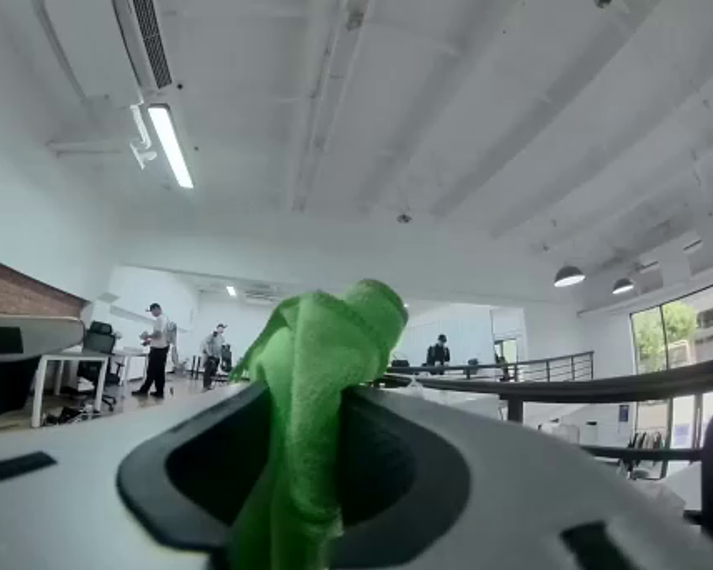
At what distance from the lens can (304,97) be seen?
1970 mm

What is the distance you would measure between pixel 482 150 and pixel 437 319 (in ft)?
12.321

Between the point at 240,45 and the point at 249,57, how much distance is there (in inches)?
5.28

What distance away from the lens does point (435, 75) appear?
6.615ft

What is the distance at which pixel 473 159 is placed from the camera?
3.186 m

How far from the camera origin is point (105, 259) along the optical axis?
2519mm

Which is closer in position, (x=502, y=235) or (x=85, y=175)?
(x=85, y=175)

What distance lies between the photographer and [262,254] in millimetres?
3620

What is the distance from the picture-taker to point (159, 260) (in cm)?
302.7

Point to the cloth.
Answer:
[314, 422]

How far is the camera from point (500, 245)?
5.094 metres

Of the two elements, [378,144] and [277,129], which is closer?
[277,129]

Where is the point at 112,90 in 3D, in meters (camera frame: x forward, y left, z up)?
(0.955, 1.752, 1.471)

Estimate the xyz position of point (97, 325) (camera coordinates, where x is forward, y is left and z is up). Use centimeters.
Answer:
(236.0, 360.3, -71.5)

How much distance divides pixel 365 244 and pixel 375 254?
0.235m

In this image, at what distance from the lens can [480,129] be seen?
2.686 metres

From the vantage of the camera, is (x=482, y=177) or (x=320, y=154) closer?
(x=320, y=154)

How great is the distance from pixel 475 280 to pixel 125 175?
617.4 cm
